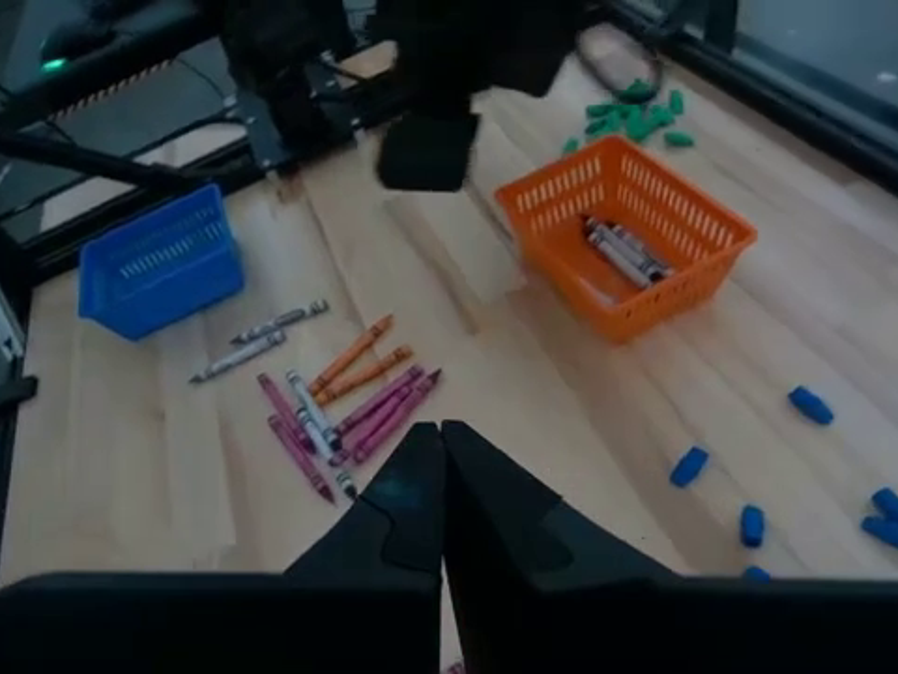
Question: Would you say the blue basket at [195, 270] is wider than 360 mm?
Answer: no

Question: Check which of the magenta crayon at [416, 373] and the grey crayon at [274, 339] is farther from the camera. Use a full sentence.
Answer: Of the magenta crayon at [416, 373] and the grey crayon at [274, 339], the one sitting further away is the grey crayon.

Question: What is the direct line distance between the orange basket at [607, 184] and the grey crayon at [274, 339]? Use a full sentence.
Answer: The vector from the orange basket at [607, 184] to the grey crayon at [274, 339] has a length of 305 mm.

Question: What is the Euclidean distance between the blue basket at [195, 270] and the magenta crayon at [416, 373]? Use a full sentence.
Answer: Measured point to point, the blue basket at [195, 270] and the magenta crayon at [416, 373] are 230 mm apart.

